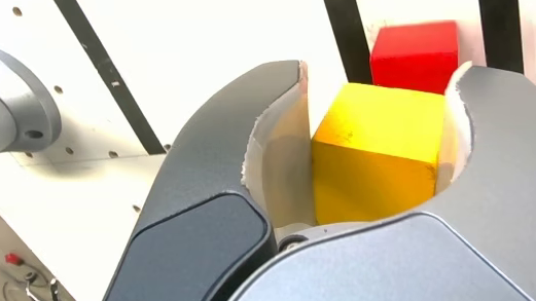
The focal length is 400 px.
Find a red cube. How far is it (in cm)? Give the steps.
Pixel: (413, 55)
Edge pixels: (370, 58), (458, 58)
Size in the image = 458 - 370 = 88 px
True size: about 4.0 cm
Depth = focal length * true size / size in the image = 400 * 4.0 / 88 = 18.2 cm
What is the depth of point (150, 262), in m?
0.064
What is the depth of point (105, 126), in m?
0.337
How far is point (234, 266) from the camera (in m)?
0.062
